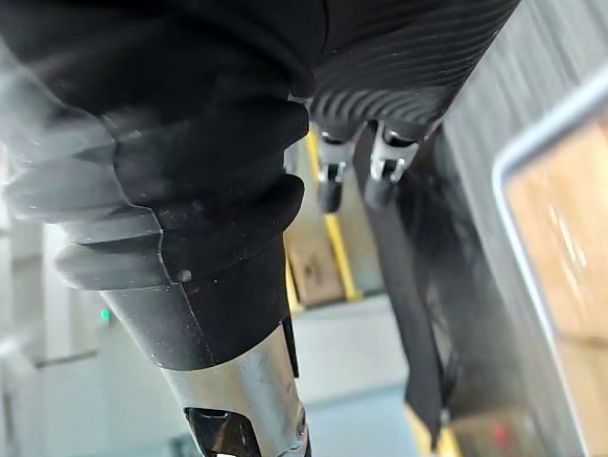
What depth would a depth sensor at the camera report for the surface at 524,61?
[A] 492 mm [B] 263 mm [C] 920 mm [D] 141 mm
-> [C]
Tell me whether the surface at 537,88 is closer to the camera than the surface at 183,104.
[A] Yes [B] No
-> [B]
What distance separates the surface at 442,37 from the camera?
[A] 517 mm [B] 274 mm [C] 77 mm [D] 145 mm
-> [C]
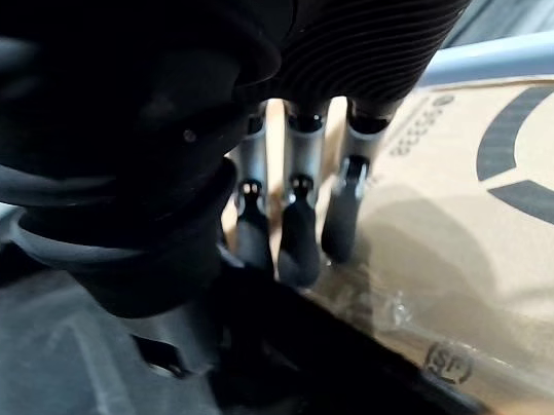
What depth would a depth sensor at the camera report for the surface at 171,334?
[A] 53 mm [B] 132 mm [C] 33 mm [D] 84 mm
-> [D]
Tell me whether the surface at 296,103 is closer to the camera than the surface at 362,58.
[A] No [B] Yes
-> [A]
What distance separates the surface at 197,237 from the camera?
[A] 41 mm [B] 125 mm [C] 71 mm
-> [C]
